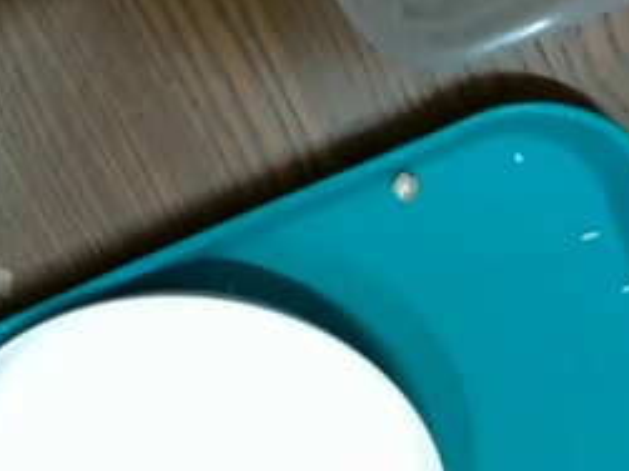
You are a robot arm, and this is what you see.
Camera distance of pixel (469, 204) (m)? In camera coordinates, pixel (469, 204) has a depth of 0.273 meters.
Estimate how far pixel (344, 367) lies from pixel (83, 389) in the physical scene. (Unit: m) The direct distance between pixel (83, 389) and pixel (344, 367) works out to 0.092 meters.
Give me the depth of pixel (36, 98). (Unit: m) Looking through the camera, pixel (36, 98) is about 0.256 meters away.
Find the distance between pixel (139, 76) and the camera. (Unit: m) The depth of pixel (139, 76) is 0.255 meters.
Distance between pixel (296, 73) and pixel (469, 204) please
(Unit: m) A straight line from pixel (296, 73) to pixel (469, 204) would be 0.072 meters long.
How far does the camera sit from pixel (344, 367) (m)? Pixel (344, 367) lies at roughly 0.288 meters from the camera.
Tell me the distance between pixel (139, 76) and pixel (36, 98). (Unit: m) Straight-line distance, pixel (139, 76) to pixel (36, 98): 0.034 meters.
